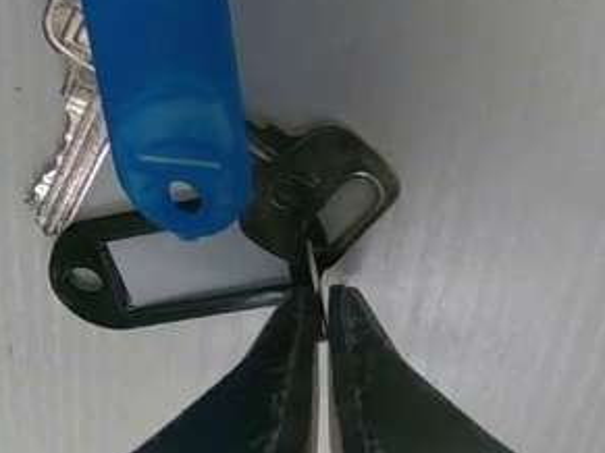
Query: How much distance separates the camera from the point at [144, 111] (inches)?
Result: 4.8 in
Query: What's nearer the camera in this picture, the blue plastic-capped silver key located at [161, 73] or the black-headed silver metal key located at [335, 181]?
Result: the blue plastic-capped silver key
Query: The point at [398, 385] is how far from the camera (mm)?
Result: 99 mm
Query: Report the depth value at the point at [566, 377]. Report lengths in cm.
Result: 16.7 cm
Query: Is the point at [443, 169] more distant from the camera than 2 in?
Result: yes
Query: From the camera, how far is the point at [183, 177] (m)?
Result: 0.128 m
